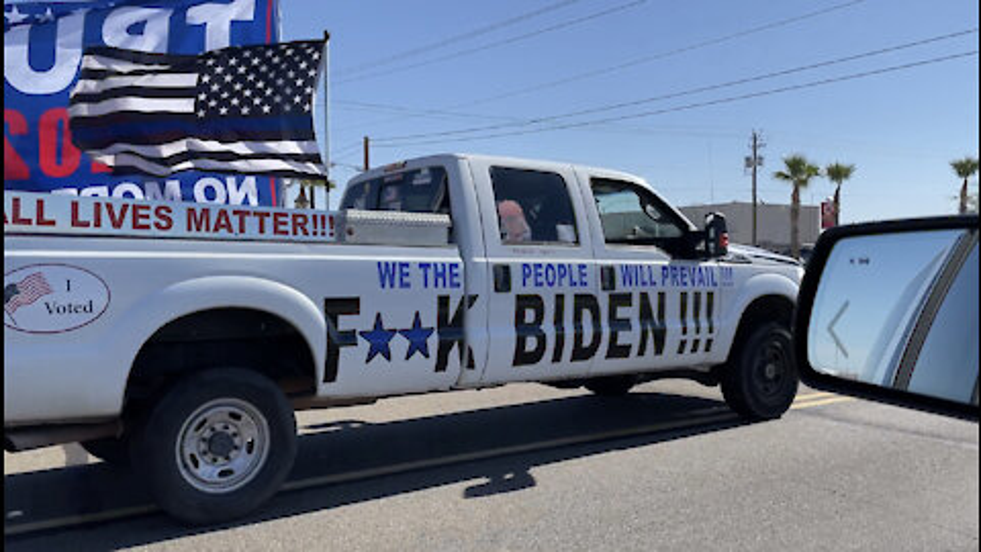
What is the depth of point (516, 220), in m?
5.496
